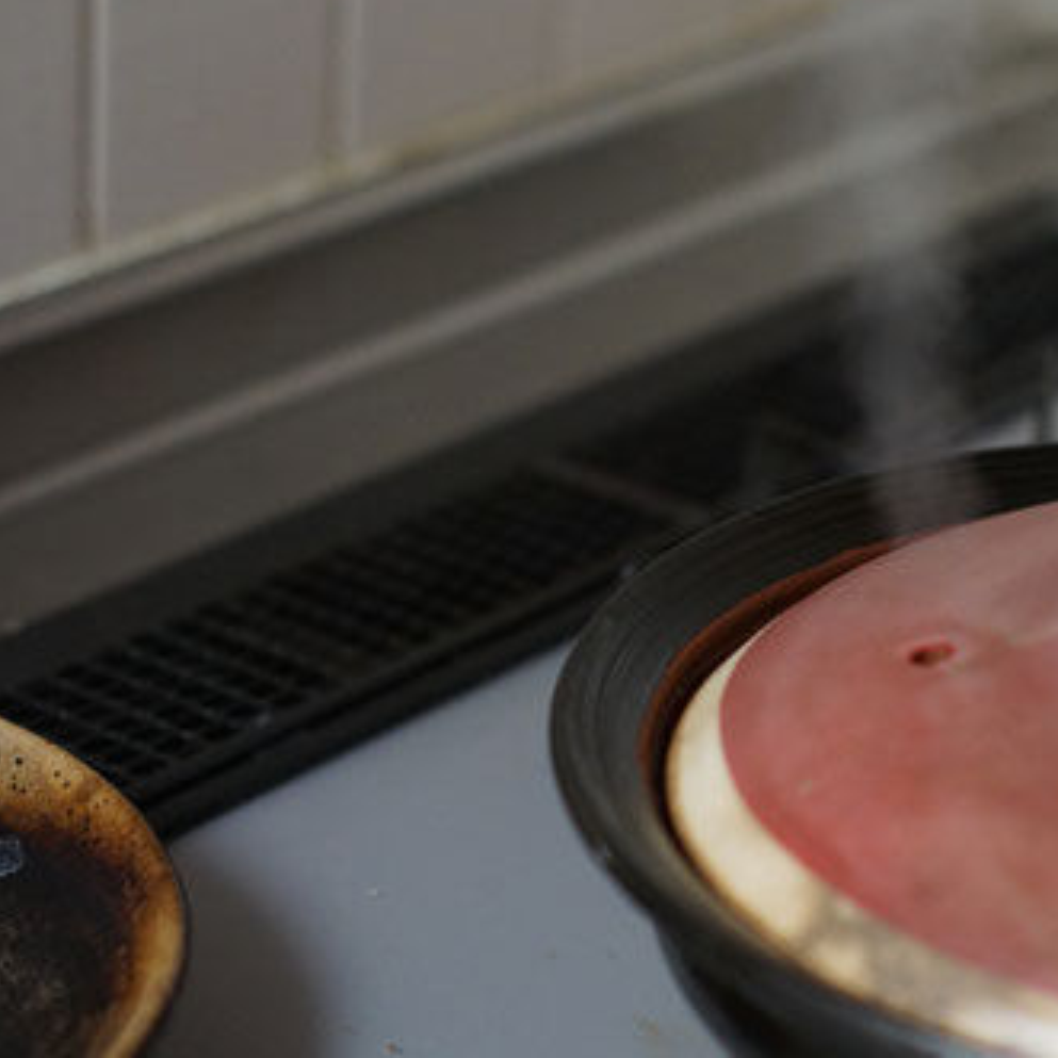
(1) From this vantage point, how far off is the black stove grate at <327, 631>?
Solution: 95.6 cm
